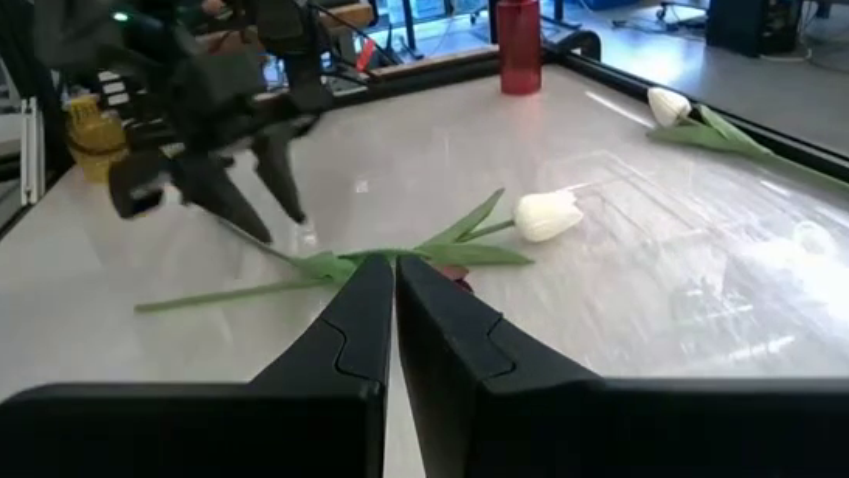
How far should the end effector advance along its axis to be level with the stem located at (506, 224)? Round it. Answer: 26 cm.
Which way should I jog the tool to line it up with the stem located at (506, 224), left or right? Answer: Right.
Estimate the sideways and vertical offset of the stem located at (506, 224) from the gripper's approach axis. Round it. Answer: Right by 10 cm, then down by 10 cm.
